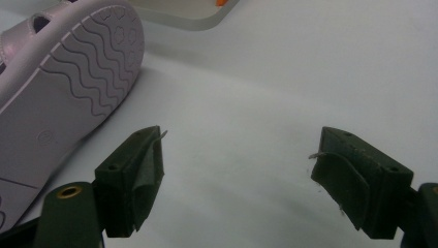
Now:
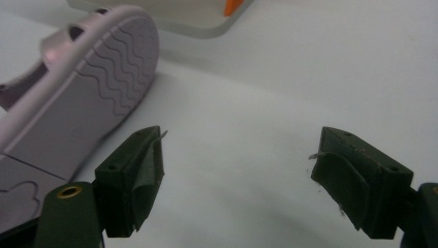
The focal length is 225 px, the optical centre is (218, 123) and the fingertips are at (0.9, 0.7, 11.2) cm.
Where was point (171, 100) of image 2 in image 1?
[158, 98]
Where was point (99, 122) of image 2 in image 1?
[75, 123]
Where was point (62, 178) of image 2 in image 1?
[32, 186]
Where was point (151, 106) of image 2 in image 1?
[136, 105]
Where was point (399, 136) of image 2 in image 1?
[403, 136]
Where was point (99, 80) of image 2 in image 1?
[70, 77]
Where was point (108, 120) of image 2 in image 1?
[86, 121]
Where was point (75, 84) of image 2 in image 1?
[39, 82]
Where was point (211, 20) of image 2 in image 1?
[201, 10]
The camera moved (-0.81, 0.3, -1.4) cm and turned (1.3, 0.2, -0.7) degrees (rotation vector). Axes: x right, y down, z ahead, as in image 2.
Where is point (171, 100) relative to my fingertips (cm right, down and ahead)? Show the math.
In image 1: (158, 98)
Lens distortion: small, but the shift is too small to rely on once the turn is undone
Estimated depth ≈ 18.7 cm
Right of the camera = (x - centre x) · depth / focal length = (171 - 218) · 18.7 / 225 = -3.9 cm
Down from the camera = (y - centre y) · depth / focal length = (100 - 123) · 18.7 / 225 = -1.9 cm
Offset = (right, down, depth) - fingertips = (-3.9, -1.9, 18.7) - (0.9, 0.7, 11.2) = (-4.8, -2.6, 7.5) cm
Would closing now pinch that exact spot? no
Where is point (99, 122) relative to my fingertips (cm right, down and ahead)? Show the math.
In image 1: (75, 123)
Lens distortion: small
With the camera's turn undone = (75, 123) rotated by (-1.3, -0.2, 0.7) degrees = (74, 126)
Disparity in x = 74 - 99 = -25 px
Pixels from centre = 74 - 218 = -144 px
Depth = (focal length · move right - pixels from centre · move ahead) / disparity = (225 · (-0.81) - (-144) · (-1.4)) / (-25) = (-182.25 - 201.6) / (-25) = -383.85 / (-25) = 15.4 cm
Right of the camera = (x - centre x) · depth / focal length = (99 - 218) · 15.4 / 225 = -8.1 cm
Down from the camera = (y - centre y) · depth / focal length = (122 - 123) · 15.4 / 225 = -0.1 cm
Offset = (right, down, depth) - fingertips = (-8.1, -0.1, 15.4) - (0.9, 0.7, 11.2) = (-9.0, -0.8, 4.2) cm
Would closing now pinch that exact spot? no
